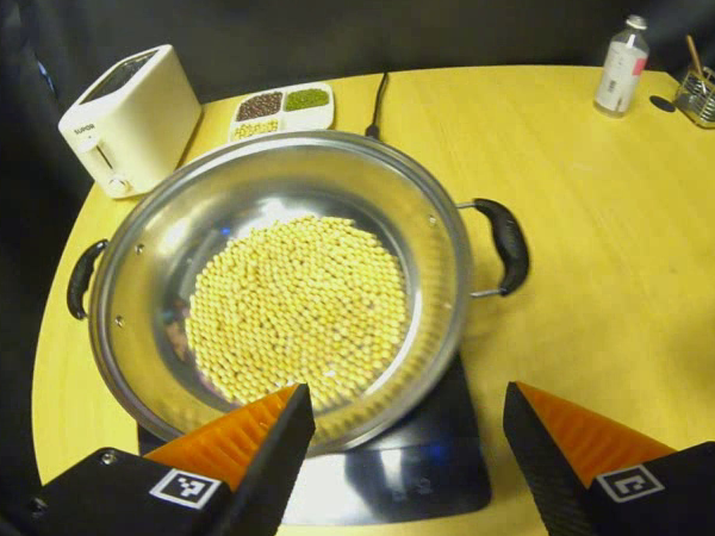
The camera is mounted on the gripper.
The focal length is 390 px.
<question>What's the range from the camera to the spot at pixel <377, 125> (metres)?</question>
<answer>Around 0.471 metres.</answer>
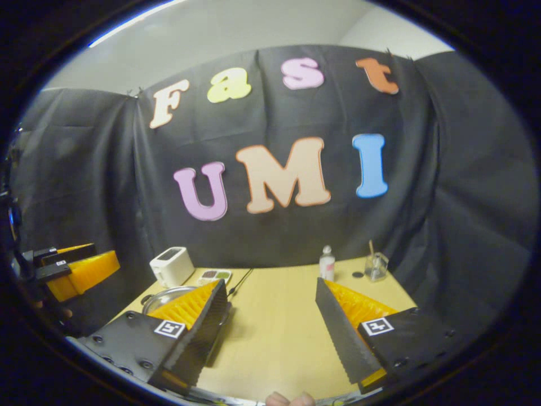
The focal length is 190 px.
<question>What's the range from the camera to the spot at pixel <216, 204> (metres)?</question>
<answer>Around 0.823 metres.</answer>
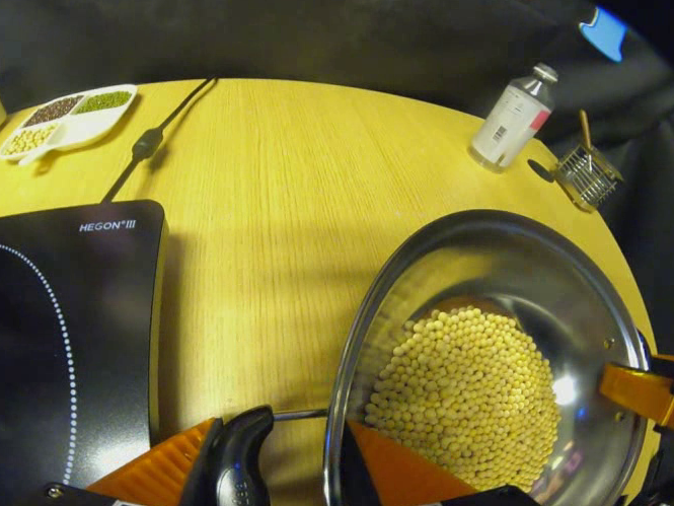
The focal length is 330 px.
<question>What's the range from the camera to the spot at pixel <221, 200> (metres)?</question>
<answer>Around 0.221 metres.</answer>
